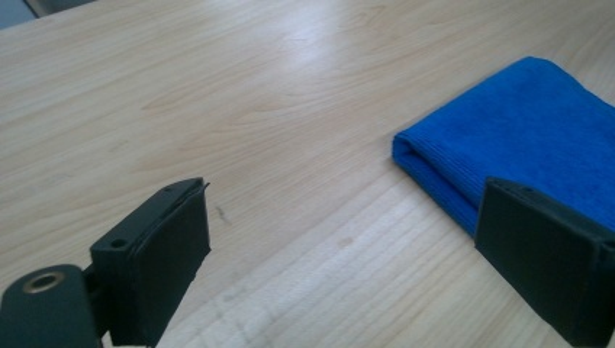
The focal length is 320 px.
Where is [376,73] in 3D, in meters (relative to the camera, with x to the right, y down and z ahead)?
(0.059, -0.087, 0.270)

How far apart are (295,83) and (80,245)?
18.9cm

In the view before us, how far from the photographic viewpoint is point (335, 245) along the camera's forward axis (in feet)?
0.619

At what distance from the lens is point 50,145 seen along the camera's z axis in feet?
0.750

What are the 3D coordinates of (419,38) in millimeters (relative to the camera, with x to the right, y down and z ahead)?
(106, -129, 297)

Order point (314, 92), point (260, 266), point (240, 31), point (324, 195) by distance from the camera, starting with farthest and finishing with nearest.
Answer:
point (240, 31) > point (314, 92) > point (324, 195) > point (260, 266)

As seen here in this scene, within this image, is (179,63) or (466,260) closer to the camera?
(466,260)

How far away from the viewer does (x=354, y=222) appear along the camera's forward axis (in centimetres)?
19.7

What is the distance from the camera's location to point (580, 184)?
0.194 m

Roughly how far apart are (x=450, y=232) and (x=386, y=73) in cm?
14.7

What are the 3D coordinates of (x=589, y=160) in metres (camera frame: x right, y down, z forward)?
(0.184, -0.009, 0.204)

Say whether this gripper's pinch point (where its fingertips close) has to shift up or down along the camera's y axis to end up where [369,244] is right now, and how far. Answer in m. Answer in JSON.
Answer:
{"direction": "down", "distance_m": 0.035}

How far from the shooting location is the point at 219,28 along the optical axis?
0.305 m

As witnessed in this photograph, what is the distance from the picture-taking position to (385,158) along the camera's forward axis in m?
0.222

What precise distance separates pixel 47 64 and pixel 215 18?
0.510ft

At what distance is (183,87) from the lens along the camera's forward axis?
26.1 cm

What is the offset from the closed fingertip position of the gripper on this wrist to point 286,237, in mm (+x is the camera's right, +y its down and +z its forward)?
(-23, 31, 78)

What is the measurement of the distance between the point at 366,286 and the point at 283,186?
8.1cm

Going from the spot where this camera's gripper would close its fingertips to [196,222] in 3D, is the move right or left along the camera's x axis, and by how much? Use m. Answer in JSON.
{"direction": "left", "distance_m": 0.040}

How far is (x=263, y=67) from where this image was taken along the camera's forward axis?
0.899 ft

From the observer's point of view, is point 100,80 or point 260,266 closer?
point 260,266

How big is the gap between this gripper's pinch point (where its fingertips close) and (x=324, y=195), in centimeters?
9.4

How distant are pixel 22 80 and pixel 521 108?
39.6 centimetres

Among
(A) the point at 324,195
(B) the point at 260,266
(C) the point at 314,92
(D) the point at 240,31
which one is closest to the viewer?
(B) the point at 260,266

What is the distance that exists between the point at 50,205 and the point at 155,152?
7.2cm

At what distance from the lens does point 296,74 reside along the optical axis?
0.269 m

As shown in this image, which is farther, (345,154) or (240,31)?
(240,31)
